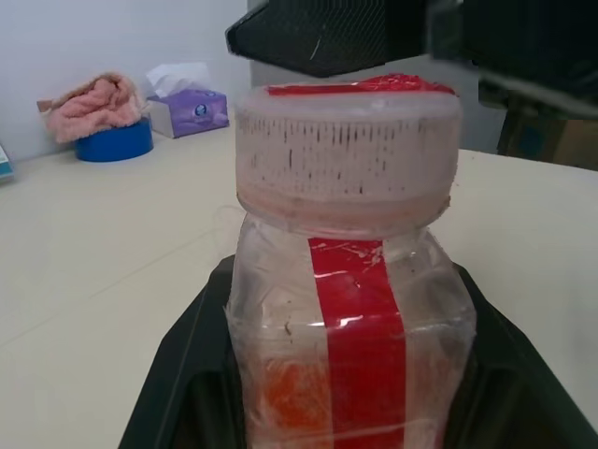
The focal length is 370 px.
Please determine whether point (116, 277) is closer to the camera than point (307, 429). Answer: no
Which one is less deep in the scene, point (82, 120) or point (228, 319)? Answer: point (228, 319)
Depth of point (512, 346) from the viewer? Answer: 62 millimeters
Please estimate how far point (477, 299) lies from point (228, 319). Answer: 47 millimeters
